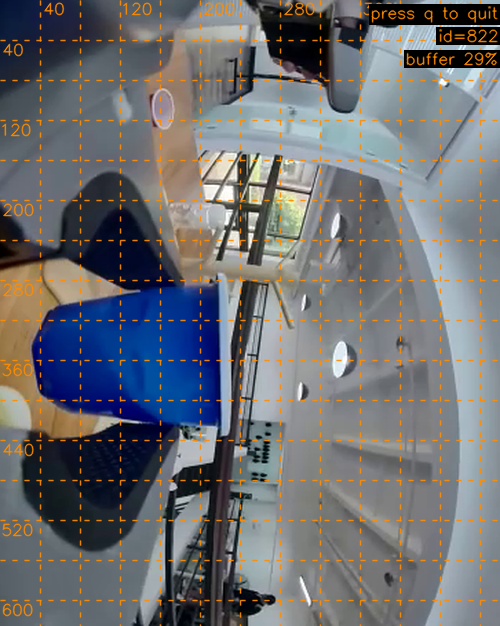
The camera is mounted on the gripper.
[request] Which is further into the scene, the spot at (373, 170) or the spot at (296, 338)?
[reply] The spot at (296, 338) is further.
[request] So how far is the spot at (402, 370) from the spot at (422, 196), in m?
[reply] Roughly 2.7m.
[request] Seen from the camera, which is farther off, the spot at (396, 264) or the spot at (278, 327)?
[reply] The spot at (278, 327) is deeper.
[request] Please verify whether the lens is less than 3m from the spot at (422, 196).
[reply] yes
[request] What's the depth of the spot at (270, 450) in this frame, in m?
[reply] Maybe 6.2m.
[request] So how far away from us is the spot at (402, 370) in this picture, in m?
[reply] That's 2.9m.
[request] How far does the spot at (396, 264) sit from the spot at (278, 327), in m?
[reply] roughly 4.5m
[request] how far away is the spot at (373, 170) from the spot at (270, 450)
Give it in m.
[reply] The distance is about 7.7m.
